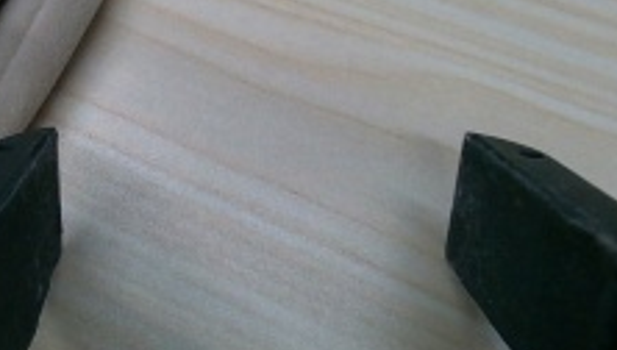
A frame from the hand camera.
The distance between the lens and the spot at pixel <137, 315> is 4.0 inches.
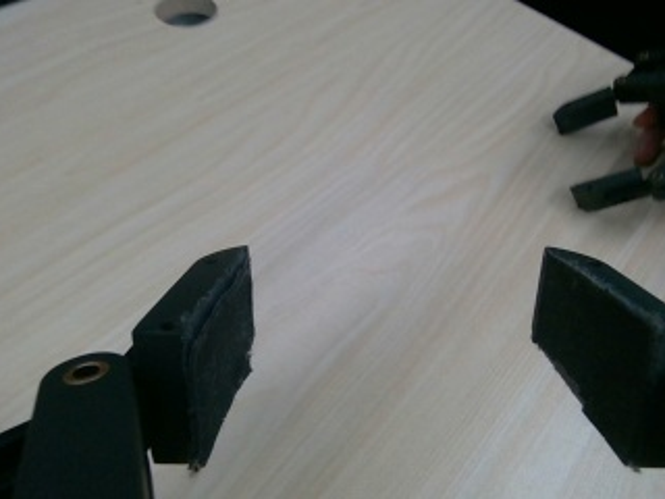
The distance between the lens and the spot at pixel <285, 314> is 9.5 inches.
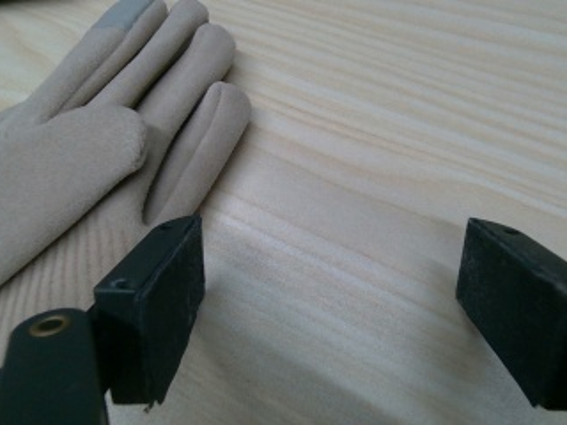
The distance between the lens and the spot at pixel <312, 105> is 5.6 inches.
